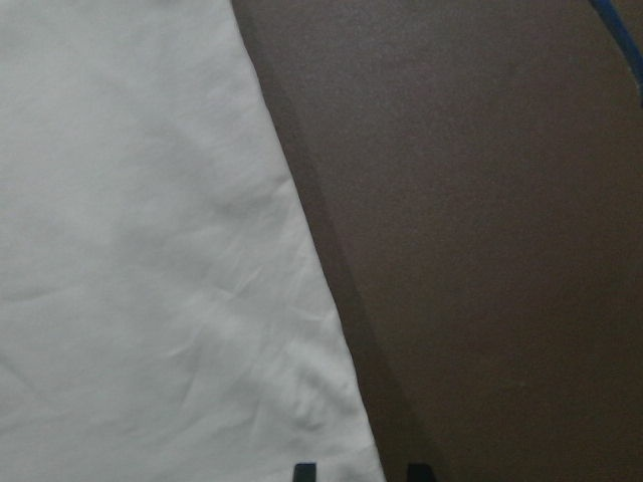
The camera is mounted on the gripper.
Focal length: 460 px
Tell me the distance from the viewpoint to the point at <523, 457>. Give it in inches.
6.2 in
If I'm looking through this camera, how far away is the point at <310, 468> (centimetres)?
16.2 cm
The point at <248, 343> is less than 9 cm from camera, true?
No
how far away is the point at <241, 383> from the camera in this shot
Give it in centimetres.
17.3 cm
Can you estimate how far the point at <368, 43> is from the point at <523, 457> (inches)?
6.8 in
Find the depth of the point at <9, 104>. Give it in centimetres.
21.6 cm
